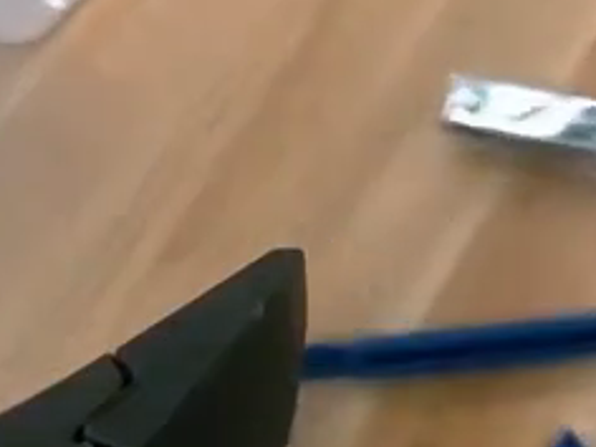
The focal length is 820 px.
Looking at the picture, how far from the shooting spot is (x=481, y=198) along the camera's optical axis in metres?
0.22

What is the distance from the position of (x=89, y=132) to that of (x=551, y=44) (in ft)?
0.45

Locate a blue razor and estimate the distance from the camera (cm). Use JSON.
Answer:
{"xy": [486, 347], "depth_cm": 20.4}

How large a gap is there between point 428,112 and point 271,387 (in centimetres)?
15.0

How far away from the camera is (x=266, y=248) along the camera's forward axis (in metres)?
0.23

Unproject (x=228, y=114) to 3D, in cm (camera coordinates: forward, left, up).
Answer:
(24.1, 1.9, 3.2)

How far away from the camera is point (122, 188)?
242mm

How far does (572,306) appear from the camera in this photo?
20.9 cm

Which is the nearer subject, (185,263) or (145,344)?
(145,344)

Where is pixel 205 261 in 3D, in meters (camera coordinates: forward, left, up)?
(0.232, 0.024, -0.010)

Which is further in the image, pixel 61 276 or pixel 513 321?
pixel 61 276

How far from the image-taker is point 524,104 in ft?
0.69

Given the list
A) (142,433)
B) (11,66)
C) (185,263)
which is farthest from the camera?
(11,66)

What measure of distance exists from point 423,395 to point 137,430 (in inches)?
6.15

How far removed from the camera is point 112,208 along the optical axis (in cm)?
24.1

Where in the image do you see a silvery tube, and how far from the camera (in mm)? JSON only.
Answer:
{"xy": [592, 130], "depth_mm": 208}

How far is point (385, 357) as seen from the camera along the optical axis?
20.9 cm

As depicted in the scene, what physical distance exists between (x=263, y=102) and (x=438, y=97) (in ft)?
0.17

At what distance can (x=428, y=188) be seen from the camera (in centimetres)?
22.4
